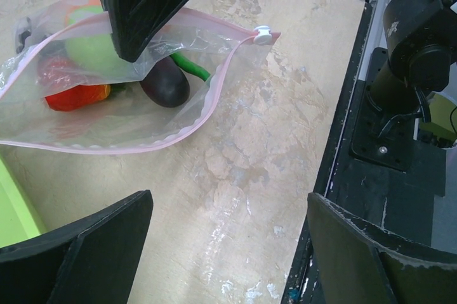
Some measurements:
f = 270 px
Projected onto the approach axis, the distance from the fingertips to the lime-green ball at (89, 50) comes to 4.0 in.
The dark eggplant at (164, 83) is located 8.0 in from the end effector's fingertips.
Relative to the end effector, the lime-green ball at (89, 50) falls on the left.
